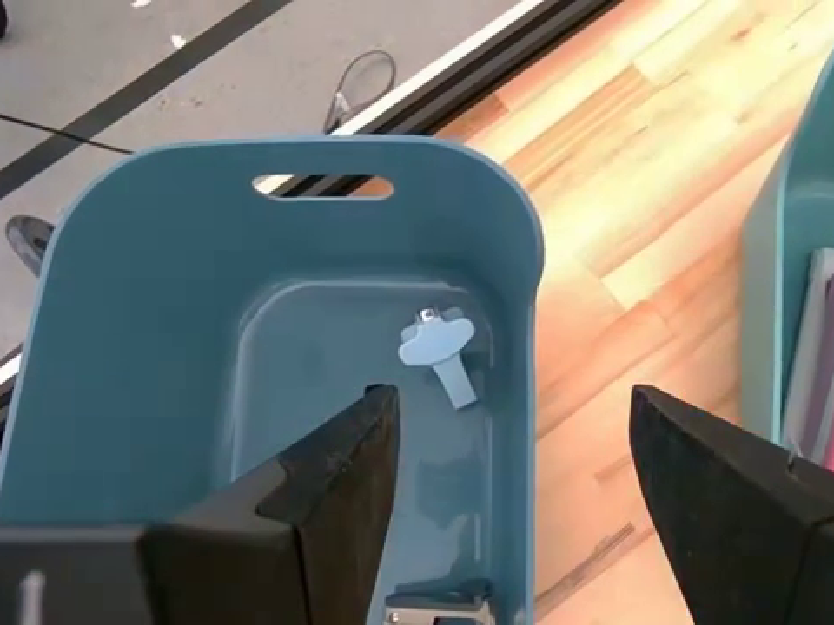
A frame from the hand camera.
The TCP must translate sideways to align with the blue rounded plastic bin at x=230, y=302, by 14.0 centimetres left.
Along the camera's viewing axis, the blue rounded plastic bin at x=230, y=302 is 30.3 centimetres out.
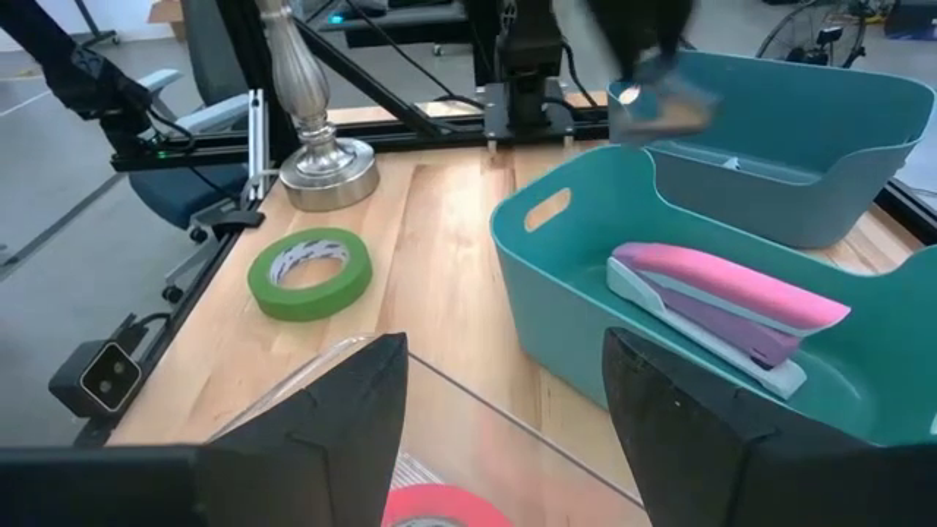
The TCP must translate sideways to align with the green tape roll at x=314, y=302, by 15.0 centimetres left.
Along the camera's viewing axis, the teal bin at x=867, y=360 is 33.4 centimetres out.
